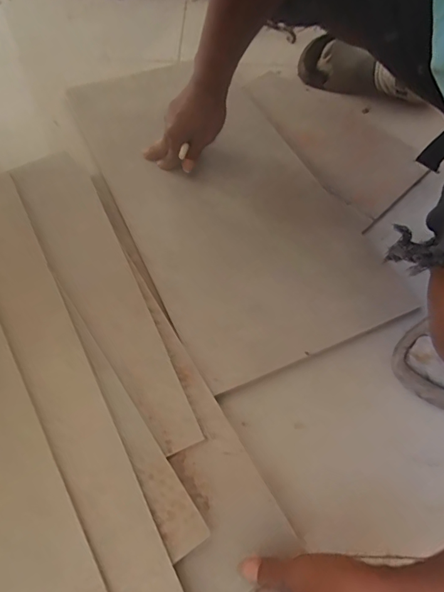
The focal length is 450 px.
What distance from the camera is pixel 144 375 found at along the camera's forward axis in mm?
470

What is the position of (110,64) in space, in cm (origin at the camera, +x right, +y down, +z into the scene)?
(-20.7, -42.9, 84.2)

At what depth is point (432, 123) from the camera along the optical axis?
2.436 feet

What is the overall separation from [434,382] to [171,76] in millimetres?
651

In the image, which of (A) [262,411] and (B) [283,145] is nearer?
(A) [262,411]

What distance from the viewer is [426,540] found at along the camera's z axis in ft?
1.391

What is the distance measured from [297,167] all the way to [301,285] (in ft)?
0.697

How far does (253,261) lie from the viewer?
1.909 ft

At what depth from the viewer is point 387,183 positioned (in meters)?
0.679

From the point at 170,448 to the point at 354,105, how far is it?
2.139 feet

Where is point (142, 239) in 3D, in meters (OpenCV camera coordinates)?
(-0.102, -0.072, 0.585)

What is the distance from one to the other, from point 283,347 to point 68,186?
37.4 cm

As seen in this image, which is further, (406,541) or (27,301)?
(27,301)

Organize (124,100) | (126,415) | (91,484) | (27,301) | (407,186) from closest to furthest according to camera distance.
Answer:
(91,484) < (126,415) < (27,301) < (407,186) < (124,100)

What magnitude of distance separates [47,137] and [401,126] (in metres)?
0.575

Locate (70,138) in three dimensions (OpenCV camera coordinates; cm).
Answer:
(-23.6, -24.5, 71.0)

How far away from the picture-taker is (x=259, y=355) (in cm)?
50.6

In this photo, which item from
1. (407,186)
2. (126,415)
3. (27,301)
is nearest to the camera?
(126,415)

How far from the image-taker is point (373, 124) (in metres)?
0.769

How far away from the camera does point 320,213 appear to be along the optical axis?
24.87 inches

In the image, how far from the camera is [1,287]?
51.4 centimetres

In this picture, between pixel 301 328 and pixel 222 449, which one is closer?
pixel 222 449

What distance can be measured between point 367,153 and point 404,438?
1.438ft
